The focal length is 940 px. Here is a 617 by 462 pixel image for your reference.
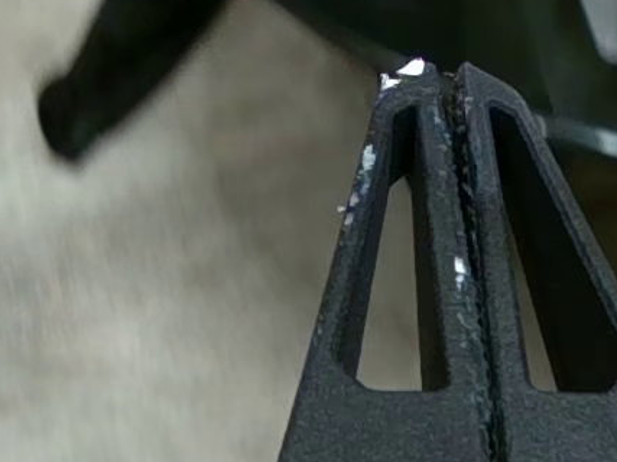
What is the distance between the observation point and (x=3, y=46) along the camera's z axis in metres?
1.15

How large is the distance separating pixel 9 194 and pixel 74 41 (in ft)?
0.78

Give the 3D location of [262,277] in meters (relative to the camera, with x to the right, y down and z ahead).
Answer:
(-0.043, 0.042, 0.911)

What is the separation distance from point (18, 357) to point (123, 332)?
9.6cm

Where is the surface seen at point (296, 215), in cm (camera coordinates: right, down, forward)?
(-1.1, -1.8, 95.0)

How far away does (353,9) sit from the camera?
1.642ft

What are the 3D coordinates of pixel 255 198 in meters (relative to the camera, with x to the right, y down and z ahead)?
(-0.054, -0.036, 0.969)

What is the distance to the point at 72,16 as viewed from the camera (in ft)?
3.85

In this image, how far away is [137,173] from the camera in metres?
1.00

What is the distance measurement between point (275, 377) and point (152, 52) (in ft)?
1.42

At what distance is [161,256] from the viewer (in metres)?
0.94

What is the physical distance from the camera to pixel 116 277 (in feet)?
3.03

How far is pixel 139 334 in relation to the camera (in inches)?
34.91

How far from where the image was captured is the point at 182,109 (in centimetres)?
105.6

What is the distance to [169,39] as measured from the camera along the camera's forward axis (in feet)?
3.59
